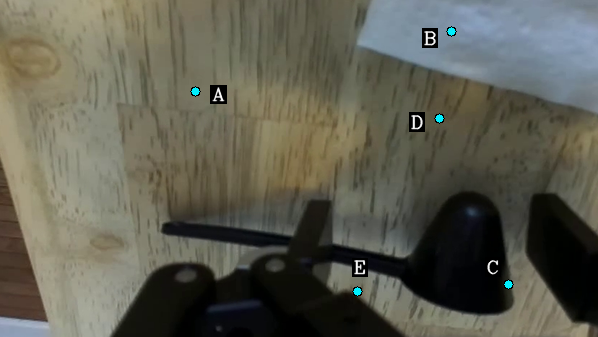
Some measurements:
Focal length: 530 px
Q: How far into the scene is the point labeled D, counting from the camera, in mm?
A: ~150 millimetres
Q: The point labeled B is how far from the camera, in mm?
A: ~132 millimetres
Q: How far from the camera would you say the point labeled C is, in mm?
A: ~166 millimetres
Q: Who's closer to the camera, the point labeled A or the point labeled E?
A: the point labeled A
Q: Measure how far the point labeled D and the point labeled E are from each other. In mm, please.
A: ~75 millimetres
